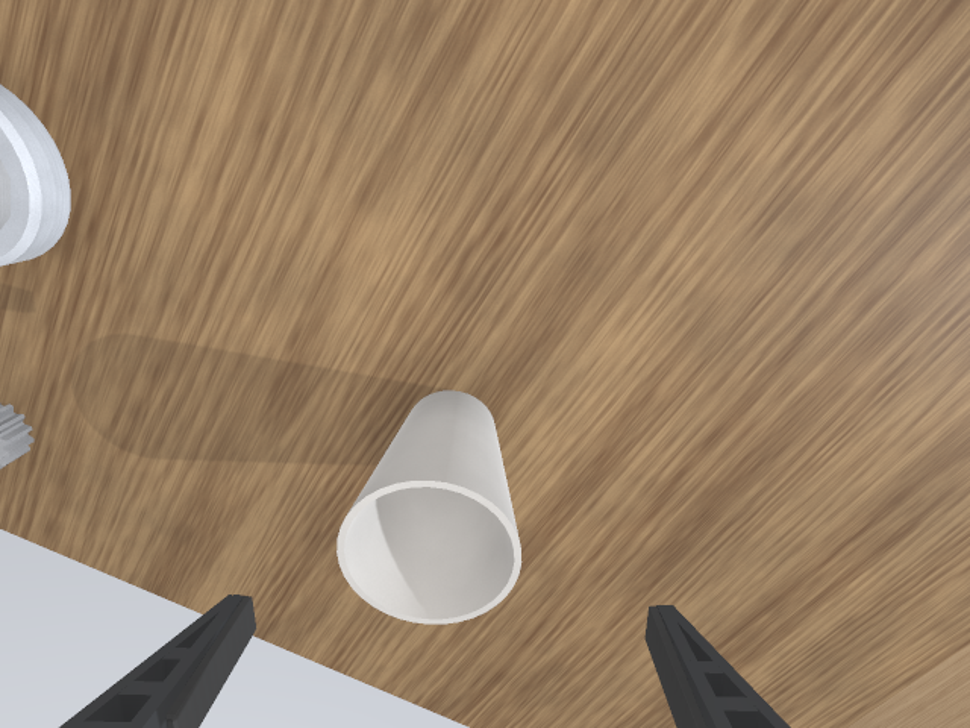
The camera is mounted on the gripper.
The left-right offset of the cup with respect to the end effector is 2.2 cm left.
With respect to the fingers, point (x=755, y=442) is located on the right.
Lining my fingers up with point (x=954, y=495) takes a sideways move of 28.8 cm right.
